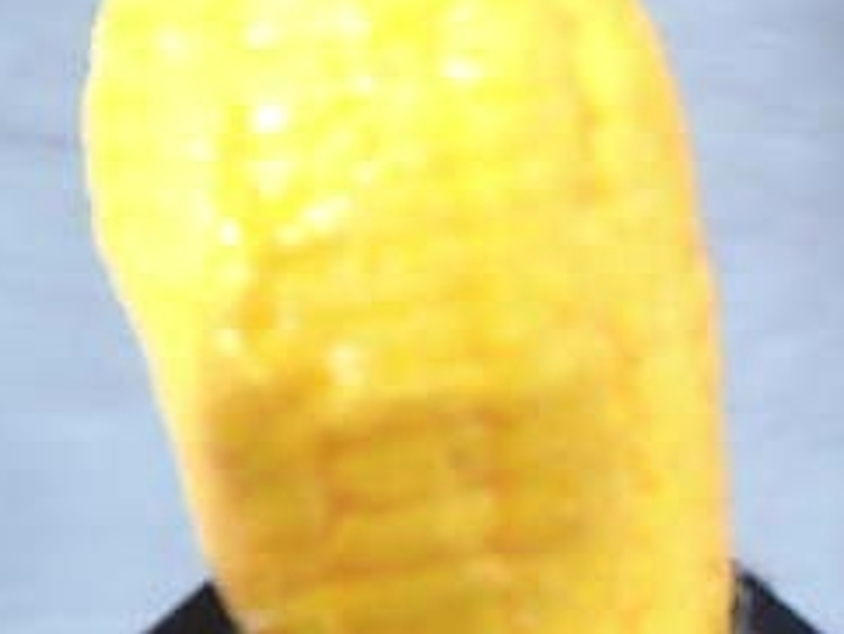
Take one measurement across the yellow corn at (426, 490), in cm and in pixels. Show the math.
Physical size ≈ 3.7 cm
Opposite edges: (200, 527), (719, 443)
Size in the image = √((719 - 200)² + (527 - 443)²) = 526 px
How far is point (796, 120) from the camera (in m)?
0.253
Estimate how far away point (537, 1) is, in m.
0.102
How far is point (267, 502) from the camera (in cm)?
10.6
